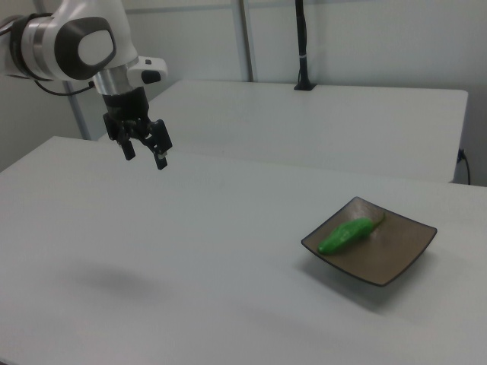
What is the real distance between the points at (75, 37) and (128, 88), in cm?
14.6
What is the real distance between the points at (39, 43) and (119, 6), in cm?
14.9
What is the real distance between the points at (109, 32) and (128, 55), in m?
0.064
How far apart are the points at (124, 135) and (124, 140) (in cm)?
3.2
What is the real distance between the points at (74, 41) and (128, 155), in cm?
31.4
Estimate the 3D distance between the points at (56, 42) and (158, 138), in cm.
24.7
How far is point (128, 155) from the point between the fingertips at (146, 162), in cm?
4.5
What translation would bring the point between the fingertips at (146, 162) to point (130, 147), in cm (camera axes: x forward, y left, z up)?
1.4, 3.6, 3.0
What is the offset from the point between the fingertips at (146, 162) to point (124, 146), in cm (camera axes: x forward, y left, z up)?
0.0, 4.5, 3.2
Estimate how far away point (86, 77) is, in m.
0.720
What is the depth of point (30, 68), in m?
0.717
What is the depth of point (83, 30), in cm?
68.7
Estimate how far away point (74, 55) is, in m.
0.682
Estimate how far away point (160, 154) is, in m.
0.884
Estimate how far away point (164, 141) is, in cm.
87.4
